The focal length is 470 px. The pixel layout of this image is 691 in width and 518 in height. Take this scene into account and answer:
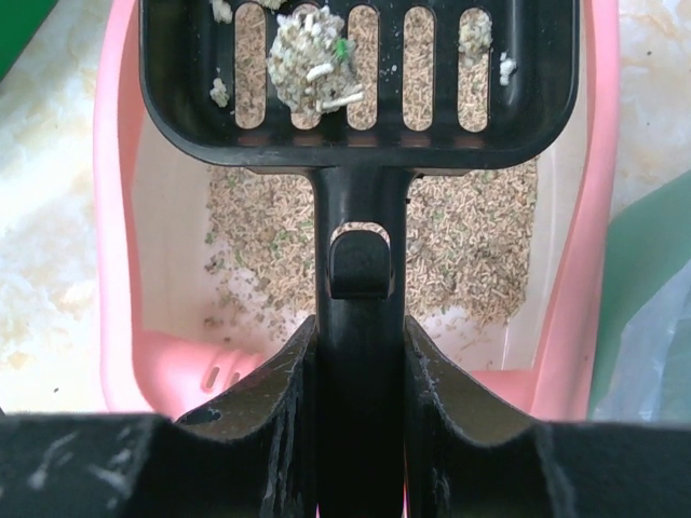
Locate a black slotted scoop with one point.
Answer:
(356, 151)

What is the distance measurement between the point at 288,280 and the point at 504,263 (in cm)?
15.4

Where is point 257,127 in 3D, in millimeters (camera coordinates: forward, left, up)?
(124, 23, 34)

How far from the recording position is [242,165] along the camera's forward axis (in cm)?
11.2

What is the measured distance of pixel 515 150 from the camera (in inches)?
4.31

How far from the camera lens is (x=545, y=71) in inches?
4.57

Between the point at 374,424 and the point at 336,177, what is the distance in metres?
0.062

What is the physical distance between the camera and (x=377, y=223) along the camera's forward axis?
11.4 cm

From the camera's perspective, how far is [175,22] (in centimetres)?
11.8

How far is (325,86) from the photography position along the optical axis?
0.398 feet

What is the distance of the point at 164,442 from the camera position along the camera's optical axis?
3.9 centimetres

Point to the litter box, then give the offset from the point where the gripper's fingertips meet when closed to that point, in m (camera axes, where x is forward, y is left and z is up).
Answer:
[116,216], offset (0.087, 0.118, 0.042)

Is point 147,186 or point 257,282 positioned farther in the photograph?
point 257,282

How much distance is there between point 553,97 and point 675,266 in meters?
0.138

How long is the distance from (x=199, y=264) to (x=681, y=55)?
16.01 inches

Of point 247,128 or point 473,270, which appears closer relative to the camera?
point 247,128

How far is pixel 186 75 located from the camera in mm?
122

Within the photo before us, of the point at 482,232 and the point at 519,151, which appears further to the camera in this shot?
the point at 482,232

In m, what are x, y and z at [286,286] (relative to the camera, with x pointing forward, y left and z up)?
(0.341, 0.042, -0.020)
